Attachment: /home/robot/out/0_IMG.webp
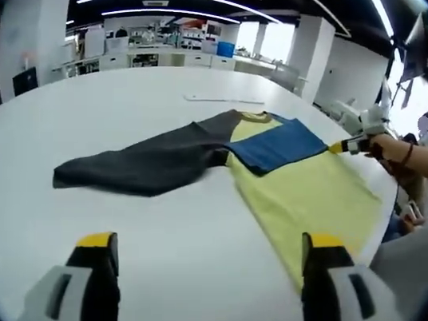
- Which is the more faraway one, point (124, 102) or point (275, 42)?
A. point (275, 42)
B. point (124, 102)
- A
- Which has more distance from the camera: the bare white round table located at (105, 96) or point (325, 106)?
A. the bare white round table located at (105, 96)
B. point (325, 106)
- B
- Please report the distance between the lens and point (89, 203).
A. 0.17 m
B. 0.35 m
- A
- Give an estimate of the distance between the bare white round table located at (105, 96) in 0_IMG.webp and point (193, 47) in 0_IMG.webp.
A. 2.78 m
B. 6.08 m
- B
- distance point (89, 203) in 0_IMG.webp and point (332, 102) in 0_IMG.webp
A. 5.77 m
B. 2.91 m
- A
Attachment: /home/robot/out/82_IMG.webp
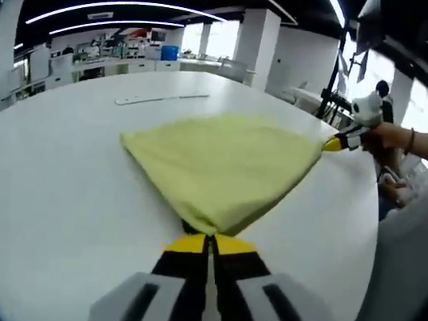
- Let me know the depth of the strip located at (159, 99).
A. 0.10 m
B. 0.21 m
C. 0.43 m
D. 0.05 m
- C
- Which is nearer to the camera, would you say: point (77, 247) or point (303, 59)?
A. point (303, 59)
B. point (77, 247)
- B
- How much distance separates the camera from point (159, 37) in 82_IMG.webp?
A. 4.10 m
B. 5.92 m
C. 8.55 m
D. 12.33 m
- A
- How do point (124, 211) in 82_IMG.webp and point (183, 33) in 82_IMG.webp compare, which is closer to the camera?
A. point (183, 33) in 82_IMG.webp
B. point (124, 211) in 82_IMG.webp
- B
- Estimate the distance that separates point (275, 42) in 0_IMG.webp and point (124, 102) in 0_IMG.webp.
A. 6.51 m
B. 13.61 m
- A
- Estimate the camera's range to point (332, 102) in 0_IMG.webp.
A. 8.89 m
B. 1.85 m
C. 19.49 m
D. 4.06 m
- D
